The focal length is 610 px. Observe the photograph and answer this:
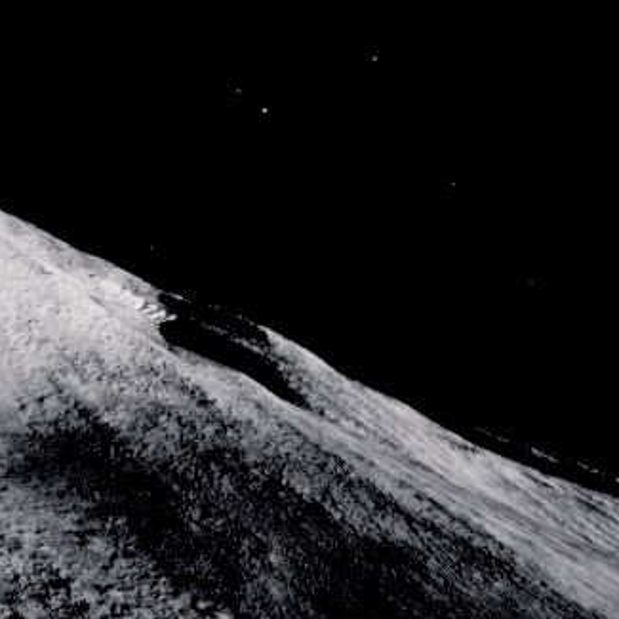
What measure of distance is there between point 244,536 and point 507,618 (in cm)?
2089

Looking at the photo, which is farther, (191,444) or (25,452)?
(191,444)

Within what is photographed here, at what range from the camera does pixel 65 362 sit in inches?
2894

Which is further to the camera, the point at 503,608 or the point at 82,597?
the point at 503,608

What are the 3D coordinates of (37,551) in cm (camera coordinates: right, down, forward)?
(-1360, 1203, 2873)

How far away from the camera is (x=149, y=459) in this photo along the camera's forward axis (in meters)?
59.0

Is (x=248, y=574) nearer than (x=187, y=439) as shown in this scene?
Yes

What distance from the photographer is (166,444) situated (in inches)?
2572

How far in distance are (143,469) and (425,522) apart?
38527mm

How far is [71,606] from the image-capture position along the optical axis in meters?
23.4

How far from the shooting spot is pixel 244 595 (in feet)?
120

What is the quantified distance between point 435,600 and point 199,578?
20403mm

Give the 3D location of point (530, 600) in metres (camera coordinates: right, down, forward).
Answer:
(19.08, 26.20, 59.81)

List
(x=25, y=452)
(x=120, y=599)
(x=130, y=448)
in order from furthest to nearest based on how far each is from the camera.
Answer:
(x=130, y=448)
(x=25, y=452)
(x=120, y=599)

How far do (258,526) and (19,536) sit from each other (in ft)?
81.6

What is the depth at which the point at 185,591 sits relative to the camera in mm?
33057

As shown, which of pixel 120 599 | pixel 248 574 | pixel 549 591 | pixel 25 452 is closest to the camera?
pixel 120 599

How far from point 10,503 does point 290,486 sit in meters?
38.1

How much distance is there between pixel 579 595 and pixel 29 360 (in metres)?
67.5

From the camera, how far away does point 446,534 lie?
253 ft

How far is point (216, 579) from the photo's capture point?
122 ft

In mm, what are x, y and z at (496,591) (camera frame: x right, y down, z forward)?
(15790, 24965, 58354)

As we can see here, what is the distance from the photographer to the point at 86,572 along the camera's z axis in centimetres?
2907
